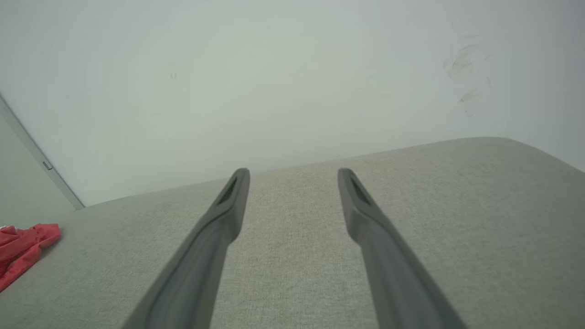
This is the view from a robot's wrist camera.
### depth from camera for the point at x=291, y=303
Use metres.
Approx. 0.214 metres.

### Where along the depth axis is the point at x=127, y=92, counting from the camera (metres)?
Approx. 0.659 metres.

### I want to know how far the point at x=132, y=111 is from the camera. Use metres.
Approx. 0.684 metres.

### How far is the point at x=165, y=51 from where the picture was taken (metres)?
Approx. 0.596 metres.

